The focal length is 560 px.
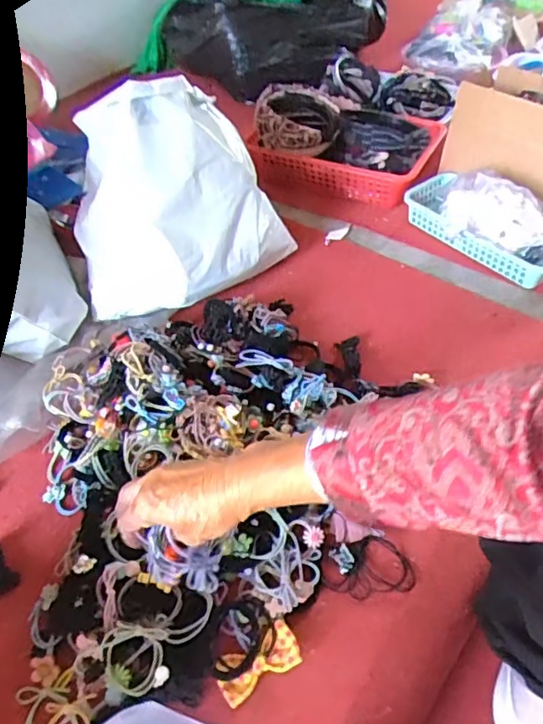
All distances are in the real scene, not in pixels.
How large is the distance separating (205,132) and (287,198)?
1.184ft

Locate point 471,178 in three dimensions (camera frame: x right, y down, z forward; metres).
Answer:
(0.306, -0.282, 0.861)

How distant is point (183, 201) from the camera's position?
0.729m

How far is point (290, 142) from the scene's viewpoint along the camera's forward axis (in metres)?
1.015

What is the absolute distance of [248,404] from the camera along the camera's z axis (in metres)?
0.633

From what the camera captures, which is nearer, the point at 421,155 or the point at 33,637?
the point at 33,637

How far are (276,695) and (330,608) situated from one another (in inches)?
3.40

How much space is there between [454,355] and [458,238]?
0.230 m

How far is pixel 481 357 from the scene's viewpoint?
732mm

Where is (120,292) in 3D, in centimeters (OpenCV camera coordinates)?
(-20.8, -9.6, 77.3)

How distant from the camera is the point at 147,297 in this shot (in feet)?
2.528

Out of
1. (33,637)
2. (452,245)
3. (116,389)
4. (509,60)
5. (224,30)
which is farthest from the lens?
(509,60)

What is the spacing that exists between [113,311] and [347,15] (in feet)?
3.422

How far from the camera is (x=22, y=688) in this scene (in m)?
0.479

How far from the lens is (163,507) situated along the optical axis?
427 millimetres

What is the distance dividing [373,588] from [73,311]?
509 millimetres

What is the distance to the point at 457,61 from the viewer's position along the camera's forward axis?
1307 millimetres

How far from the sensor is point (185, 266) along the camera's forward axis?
29.12 inches

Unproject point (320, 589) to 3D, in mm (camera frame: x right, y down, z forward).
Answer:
(46, 212, 524)

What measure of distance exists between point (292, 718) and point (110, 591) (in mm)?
185

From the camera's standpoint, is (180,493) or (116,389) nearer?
(180,493)

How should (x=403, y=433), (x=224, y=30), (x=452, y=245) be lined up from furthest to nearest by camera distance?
(x=224, y=30)
(x=452, y=245)
(x=403, y=433)

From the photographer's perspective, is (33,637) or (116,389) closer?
(33,637)
